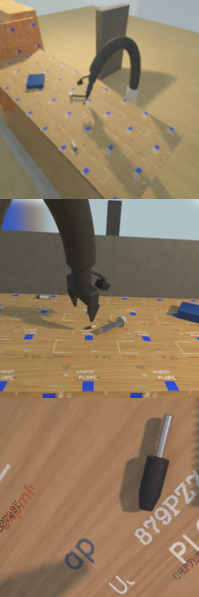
* **sensor-to-plug located at (155, 469) distance (cm):** 14
* **point (157, 575) depth (cm):** 16
* **est. distance point (89, 472) to the plug located at (155, 469) (cm):** 3
* **point (67, 548) / point (139, 555) distance (cm):** 4
* **line length point (87, 543) to point (92, 481) (cm):** 3
* **depth reading for point (139, 555) (cm):** 16
* **point (92, 481) z-depth (cm):** 16
